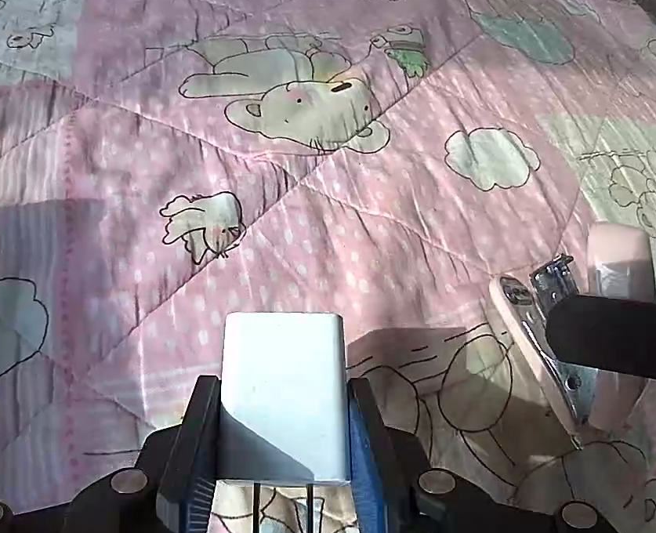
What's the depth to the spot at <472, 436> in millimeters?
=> ~167 millimeters
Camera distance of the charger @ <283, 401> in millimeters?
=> ~109 millimeters
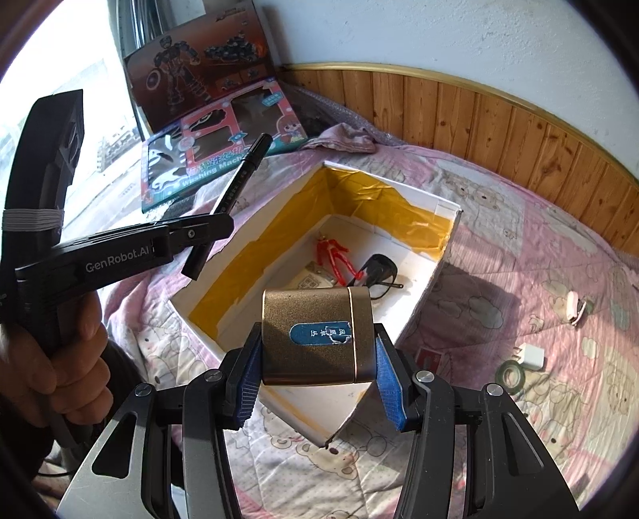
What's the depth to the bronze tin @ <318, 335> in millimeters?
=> ~109 millimeters
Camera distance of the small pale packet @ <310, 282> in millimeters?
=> ~349 millimeters
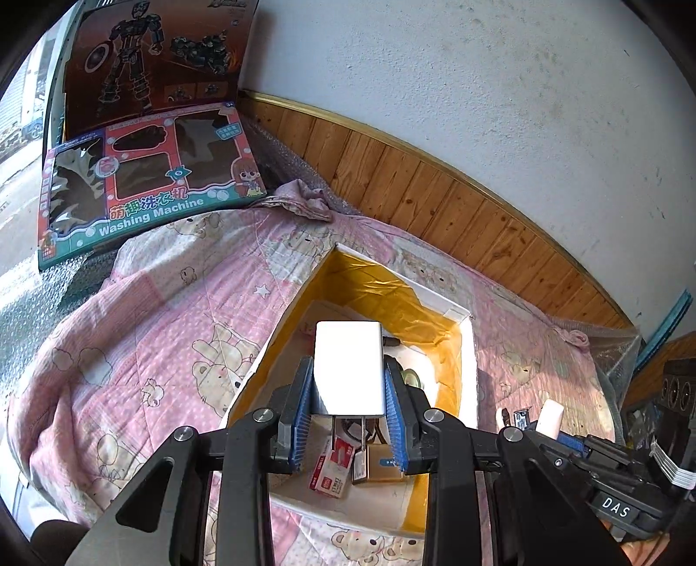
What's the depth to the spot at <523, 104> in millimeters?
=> ~396 millimeters
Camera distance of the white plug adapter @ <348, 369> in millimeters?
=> ~109 millimeters
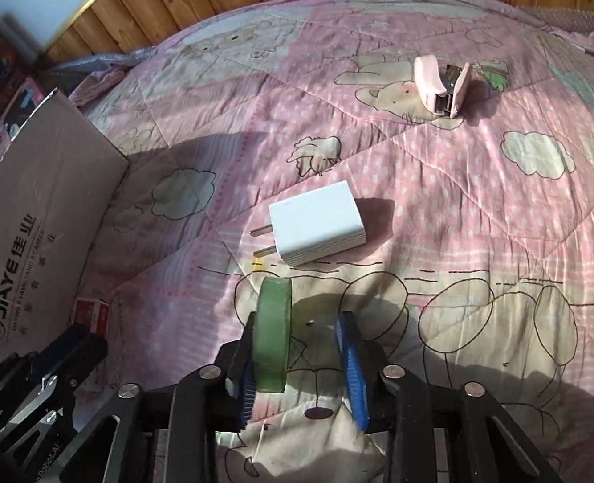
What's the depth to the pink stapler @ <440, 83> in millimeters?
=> ~146 millimeters
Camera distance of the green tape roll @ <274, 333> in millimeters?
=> ~95 millimeters
